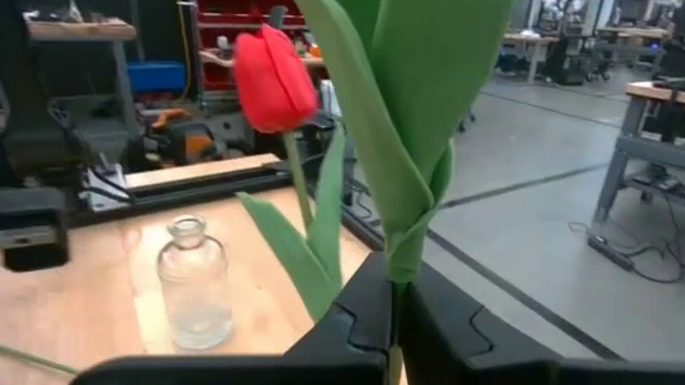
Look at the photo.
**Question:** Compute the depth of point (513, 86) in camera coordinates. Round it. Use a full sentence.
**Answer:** Relative to the camera, point (513, 86) sits at a depth of 20 feet.

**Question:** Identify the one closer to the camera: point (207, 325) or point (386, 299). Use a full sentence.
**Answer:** When point (207, 325) and point (386, 299) are compared by distance to the camera, the closer is point (386, 299).

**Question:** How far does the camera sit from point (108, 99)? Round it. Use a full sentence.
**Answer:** The camera depth at point (108, 99) is 9 feet.

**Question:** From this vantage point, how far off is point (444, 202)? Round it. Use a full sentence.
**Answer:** Relative to the camera, point (444, 202) sits at a depth of 9 feet.

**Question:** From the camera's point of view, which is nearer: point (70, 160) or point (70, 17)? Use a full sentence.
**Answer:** Between point (70, 17) and point (70, 160), the nearer to the camera turns out to be point (70, 160).

